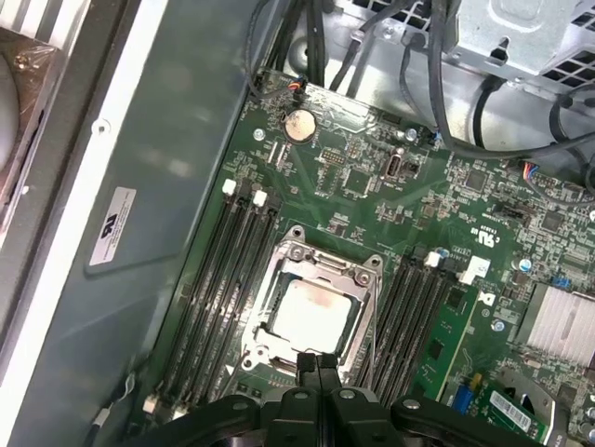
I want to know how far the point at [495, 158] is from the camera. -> 23.7 cm
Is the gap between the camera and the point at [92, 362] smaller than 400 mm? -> yes
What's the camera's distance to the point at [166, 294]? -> 24.3 cm
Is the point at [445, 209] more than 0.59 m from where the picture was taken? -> no
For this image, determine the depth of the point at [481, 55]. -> 16.5 cm
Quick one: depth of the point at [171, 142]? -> 15.6 cm
